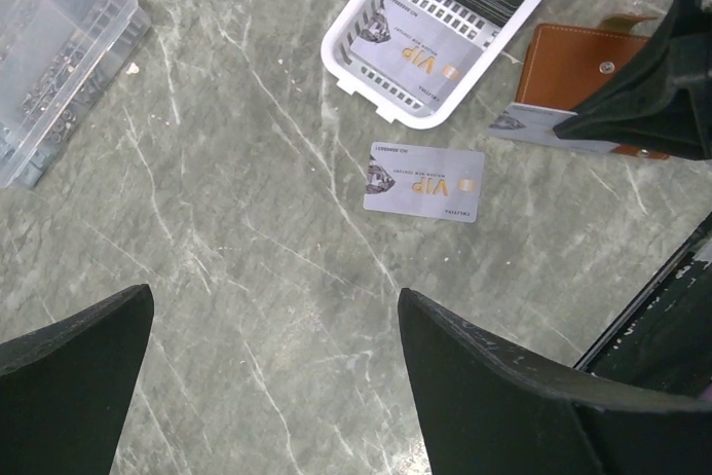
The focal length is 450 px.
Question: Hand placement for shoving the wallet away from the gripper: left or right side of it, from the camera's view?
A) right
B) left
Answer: B) left

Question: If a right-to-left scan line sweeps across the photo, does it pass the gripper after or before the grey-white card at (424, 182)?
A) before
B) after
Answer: B) after

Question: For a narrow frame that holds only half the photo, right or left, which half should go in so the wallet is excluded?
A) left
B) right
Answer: A) left

